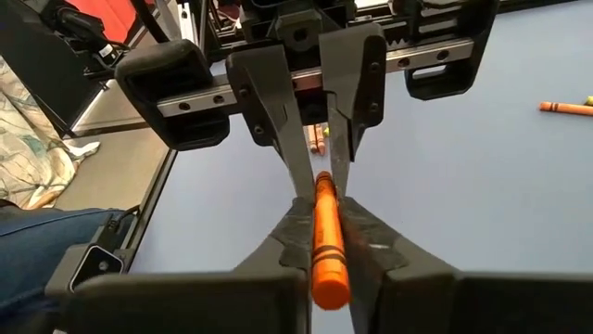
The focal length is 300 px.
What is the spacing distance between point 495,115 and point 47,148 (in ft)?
7.062

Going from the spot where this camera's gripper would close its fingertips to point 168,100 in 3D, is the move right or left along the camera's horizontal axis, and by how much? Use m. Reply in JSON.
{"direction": "left", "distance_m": 0.081}

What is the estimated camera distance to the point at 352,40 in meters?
0.135

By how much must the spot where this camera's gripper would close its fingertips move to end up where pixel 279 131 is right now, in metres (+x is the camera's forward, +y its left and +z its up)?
(0.024, 0.017, 0.034)

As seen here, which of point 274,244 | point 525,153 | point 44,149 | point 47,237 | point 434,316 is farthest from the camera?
point 44,149

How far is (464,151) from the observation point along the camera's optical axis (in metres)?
0.322

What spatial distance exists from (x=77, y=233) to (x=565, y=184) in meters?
0.730

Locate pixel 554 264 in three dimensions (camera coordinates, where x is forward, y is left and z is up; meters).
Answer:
(0.234, -0.203, -0.076)

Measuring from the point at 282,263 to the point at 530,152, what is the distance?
0.343m

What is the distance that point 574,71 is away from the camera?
1.189 ft

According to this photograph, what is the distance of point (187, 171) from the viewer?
15.54 inches

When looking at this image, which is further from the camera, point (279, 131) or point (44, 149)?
point (44, 149)

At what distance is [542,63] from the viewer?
0.384 m

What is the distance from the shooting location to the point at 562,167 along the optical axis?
28.6 centimetres

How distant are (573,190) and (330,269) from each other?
31.2 centimetres

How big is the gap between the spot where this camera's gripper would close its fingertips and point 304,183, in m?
0.019

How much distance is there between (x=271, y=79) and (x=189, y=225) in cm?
24.6

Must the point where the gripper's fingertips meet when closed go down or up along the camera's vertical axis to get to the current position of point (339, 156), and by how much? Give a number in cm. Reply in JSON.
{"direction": "up", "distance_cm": 2.3}

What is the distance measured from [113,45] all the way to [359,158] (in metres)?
0.601

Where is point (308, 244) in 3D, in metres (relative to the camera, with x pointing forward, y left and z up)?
(0.072, -0.003, -0.018)

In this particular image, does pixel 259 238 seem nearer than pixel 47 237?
Yes

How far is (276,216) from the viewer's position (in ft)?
1.042

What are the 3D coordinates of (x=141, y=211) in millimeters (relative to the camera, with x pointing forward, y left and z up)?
(357, 181, -53)

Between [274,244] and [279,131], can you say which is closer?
[274,244]

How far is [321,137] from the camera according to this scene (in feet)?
1.231

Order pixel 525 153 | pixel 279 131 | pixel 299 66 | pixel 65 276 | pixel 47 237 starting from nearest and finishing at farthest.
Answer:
pixel 279 131 < pixel 299 66 < pixel 65 276 < pixel 525 153 < pixel 47 237

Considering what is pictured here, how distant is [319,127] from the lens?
1.267ft
